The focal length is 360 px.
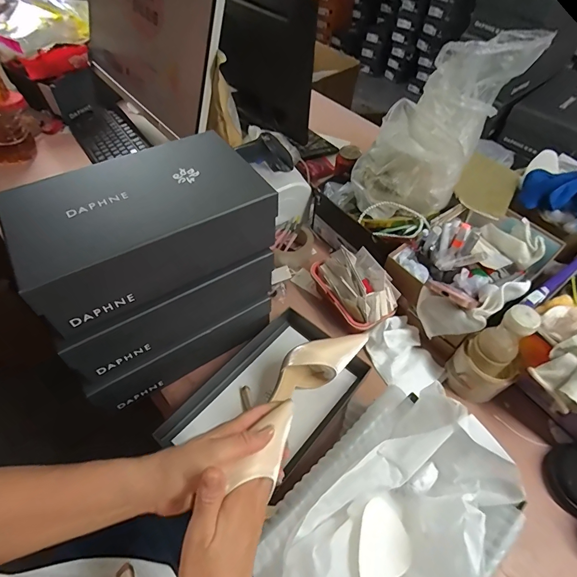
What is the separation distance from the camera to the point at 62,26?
1.085 metres

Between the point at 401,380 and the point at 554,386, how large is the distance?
20.7cm

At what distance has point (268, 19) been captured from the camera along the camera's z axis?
2.664 feet

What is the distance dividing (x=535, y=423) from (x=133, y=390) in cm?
63.1

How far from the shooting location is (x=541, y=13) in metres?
0.715

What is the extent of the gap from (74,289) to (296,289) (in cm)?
42.4

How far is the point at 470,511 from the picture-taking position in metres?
0.380

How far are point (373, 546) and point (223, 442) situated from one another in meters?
0.227

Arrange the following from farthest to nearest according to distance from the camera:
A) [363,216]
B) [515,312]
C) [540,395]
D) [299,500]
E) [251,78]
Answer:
[251,78]
[363,216]
[540,395]
[515,312]
[299,500]

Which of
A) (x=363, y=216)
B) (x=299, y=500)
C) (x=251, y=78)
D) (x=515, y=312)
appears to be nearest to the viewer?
(x=299, y=500)

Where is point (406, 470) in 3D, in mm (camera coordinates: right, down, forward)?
(138, 214, 423)

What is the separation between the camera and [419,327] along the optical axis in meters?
0.621

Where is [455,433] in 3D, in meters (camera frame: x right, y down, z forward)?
(0.193, 0.169, 0.417)

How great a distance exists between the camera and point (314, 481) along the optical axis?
433 mm

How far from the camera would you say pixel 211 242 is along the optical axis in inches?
17.96

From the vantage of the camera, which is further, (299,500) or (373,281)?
(373,281)

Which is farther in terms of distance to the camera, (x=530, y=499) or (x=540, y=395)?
(x=540, y=395)

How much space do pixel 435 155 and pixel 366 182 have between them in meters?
0.141

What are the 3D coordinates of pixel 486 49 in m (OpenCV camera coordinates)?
(0.307, -0.371, 0.557)

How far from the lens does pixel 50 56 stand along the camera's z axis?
0.930 metres

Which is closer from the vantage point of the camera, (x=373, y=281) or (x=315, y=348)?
(x=315, y=348)

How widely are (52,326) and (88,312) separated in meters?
0.037

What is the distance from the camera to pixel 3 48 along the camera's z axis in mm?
956
